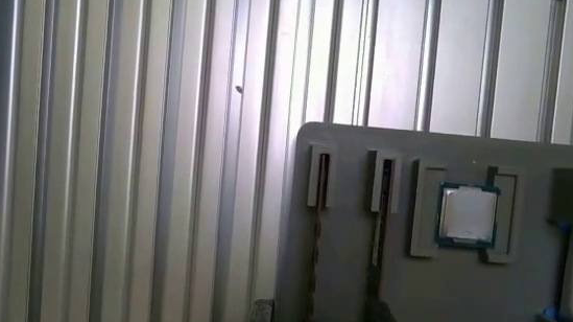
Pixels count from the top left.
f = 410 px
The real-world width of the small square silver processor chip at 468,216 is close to 1.3 in.
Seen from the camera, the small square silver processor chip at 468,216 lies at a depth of 9.5 in.
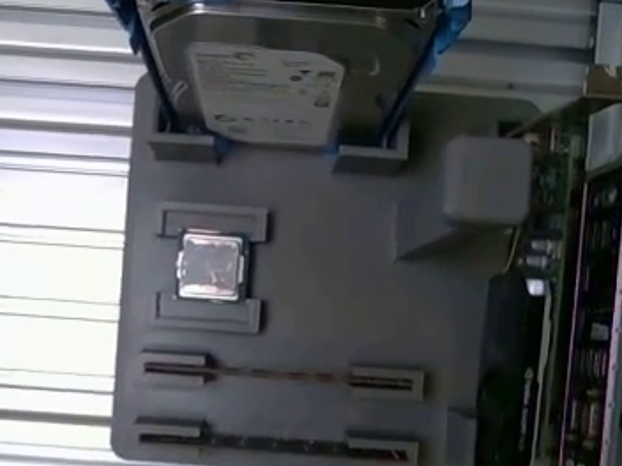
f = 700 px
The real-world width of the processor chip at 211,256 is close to 1.4 in.
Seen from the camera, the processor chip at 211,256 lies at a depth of 14.1 in.
